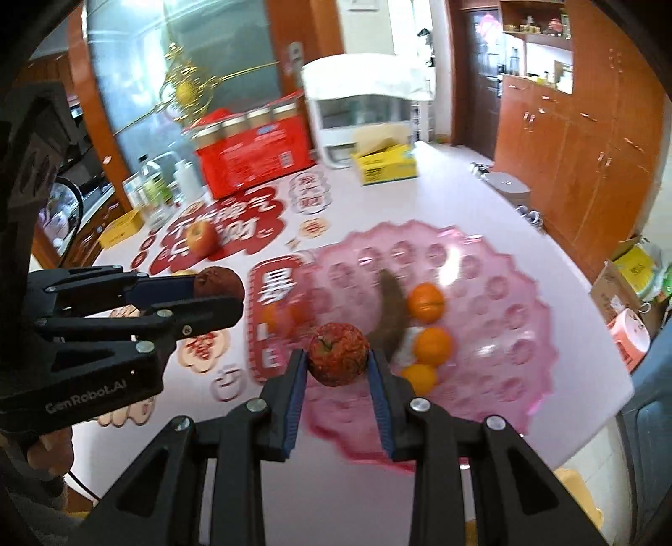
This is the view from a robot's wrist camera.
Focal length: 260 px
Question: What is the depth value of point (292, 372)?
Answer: about 9.8 centimeters

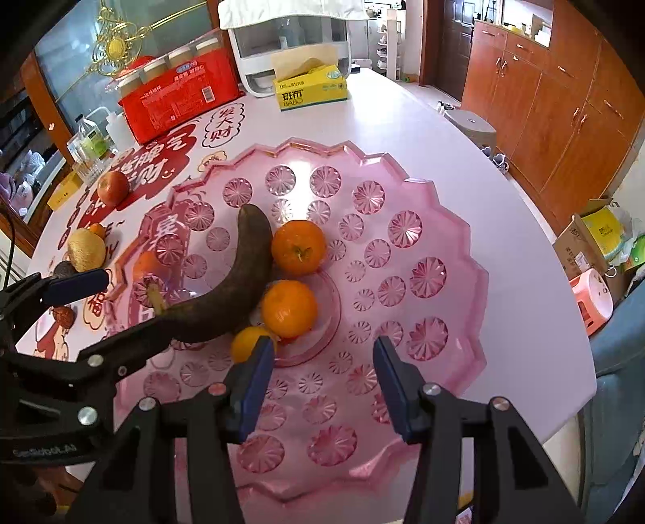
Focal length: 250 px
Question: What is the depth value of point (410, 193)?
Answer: about 17.1 centimeters

